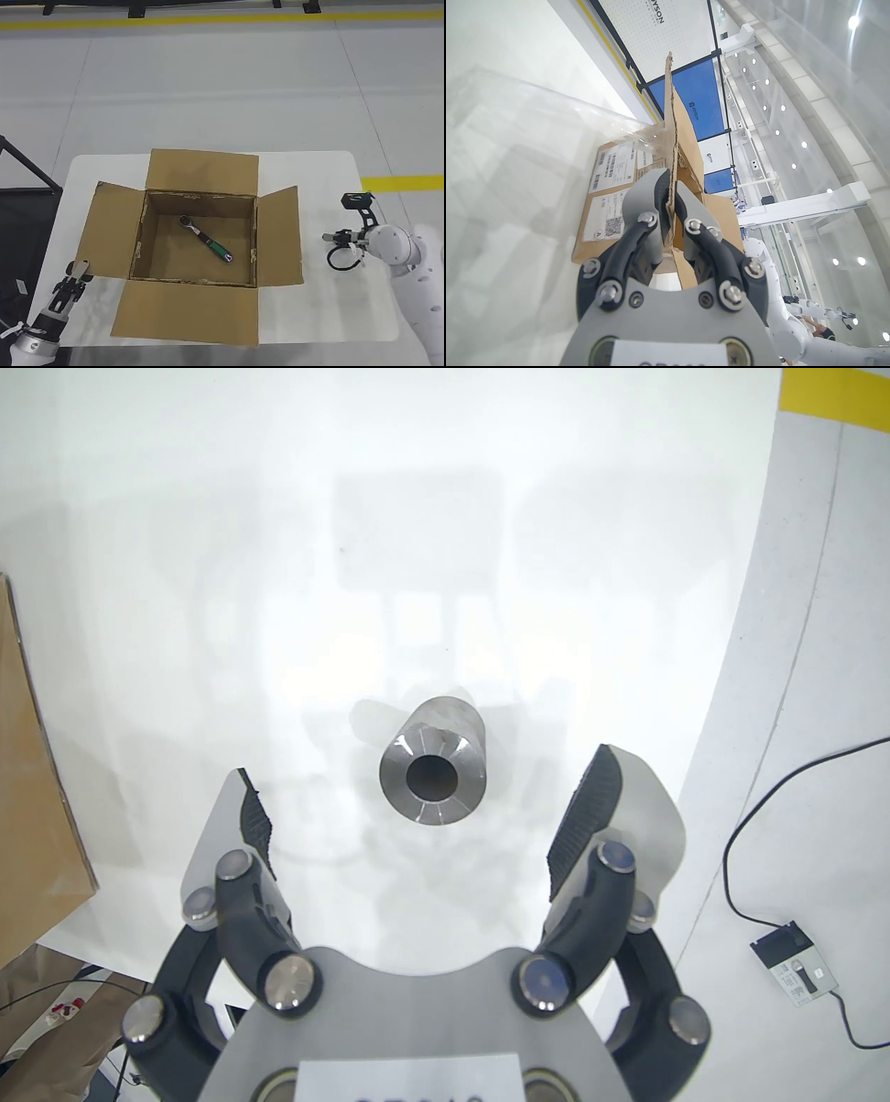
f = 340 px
Farther one, the tabletop near (415, 504) or the spot at (95, 901)?
(A) the spot at (95, 901) (B) the tabletop near (415, 504)
Answer: A
Farther one, the spot at (564, 445) or the spot at (203, 652)?
(A) the spot at (564, 445) (B) the spot at (203, 652)
Answer: B
Farther one, the spot at (420, 544) or the spot at (687, 909)?
(A) the spot at (687, 909) (B) the spot at (420, 544)
Answer: A
Checking: how far is the spot at (636, 615) from the tabletop near (415, 504)?
(A) 20.6 centimetres (B) 41.3 centimetres (C) 83.0 centimetres (D) 10.2 centimetres
Answer: D
Let me know the depth of the spot at (130, 409).
(A) 20.8 centimetres (B) 13.3 centimetres (C) 8.6 centimetres
Answer: B
